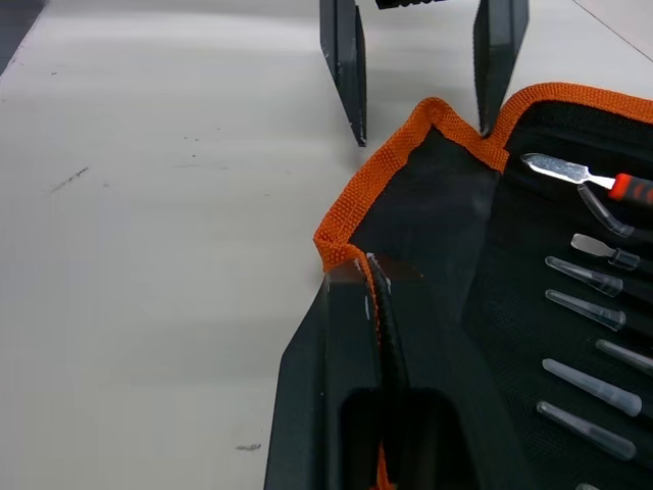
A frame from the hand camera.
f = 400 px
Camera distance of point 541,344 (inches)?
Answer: Roughly 4.9 inches from the viewpoint.
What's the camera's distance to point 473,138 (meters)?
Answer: 0.174 meters.
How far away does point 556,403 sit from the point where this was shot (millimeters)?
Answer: 114 millimeters from the camera.
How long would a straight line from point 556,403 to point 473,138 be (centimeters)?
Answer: ~10.9 centimeters
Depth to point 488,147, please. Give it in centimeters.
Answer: Depth: 17.3 centimeters.
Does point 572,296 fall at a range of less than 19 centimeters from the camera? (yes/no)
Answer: yes
